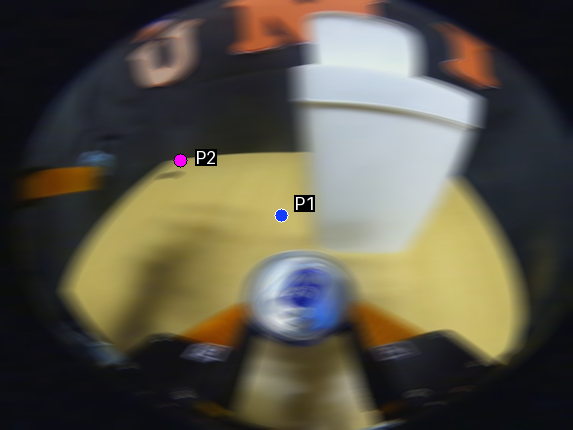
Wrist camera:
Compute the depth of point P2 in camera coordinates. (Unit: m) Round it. 0.53
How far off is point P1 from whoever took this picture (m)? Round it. 0.29
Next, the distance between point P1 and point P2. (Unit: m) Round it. 0.46
